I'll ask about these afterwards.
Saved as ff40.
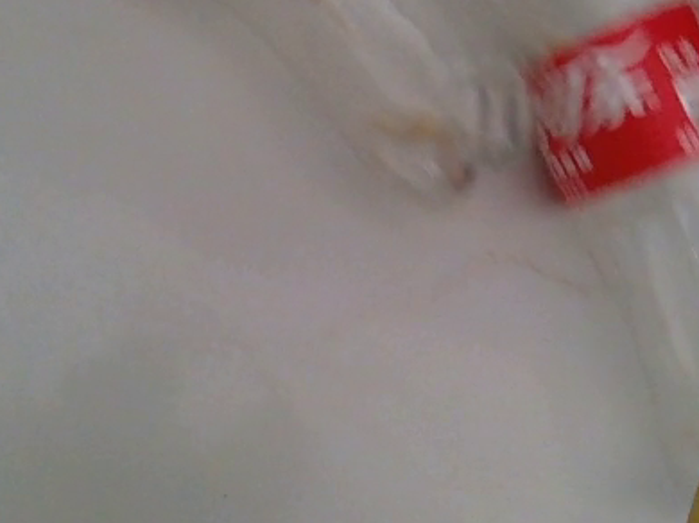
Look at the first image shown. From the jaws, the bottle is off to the right as seen in the photo.
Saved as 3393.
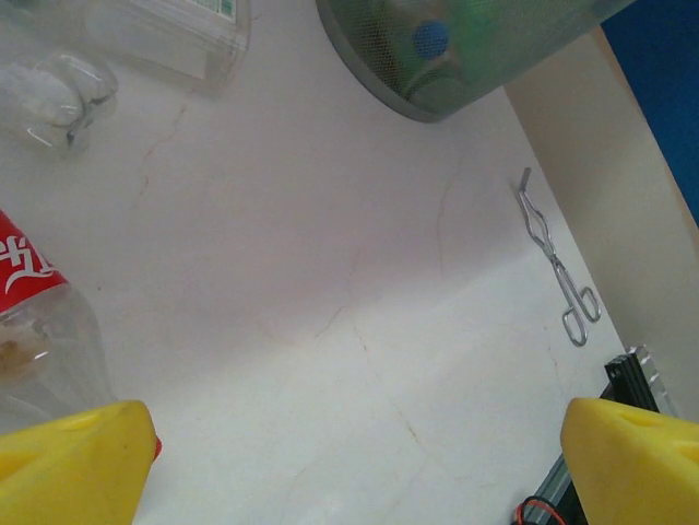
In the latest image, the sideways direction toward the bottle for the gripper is left.
